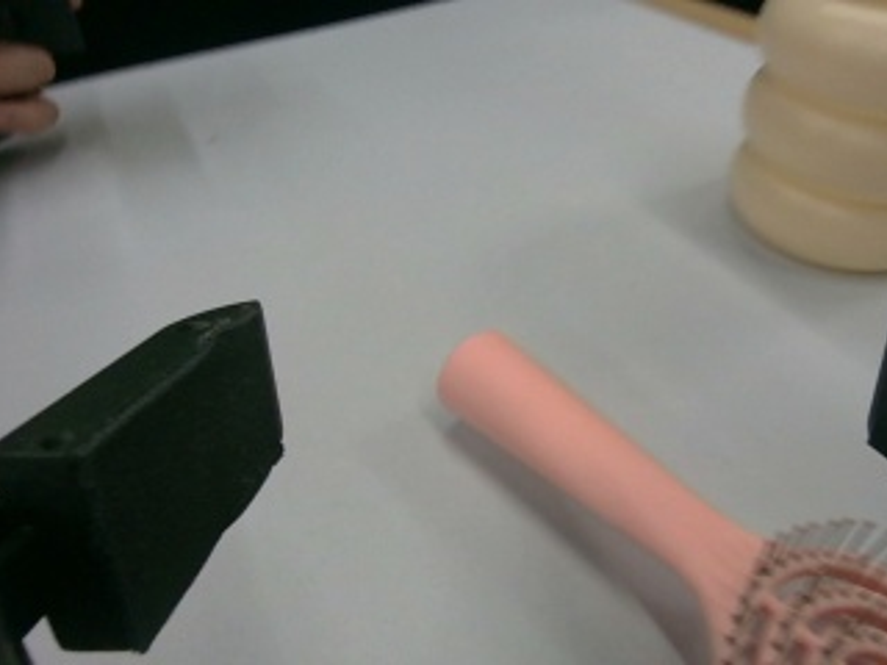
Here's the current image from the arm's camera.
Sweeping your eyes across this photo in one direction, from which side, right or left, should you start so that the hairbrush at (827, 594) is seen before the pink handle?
Right
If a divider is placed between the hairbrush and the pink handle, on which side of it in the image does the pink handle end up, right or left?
Left
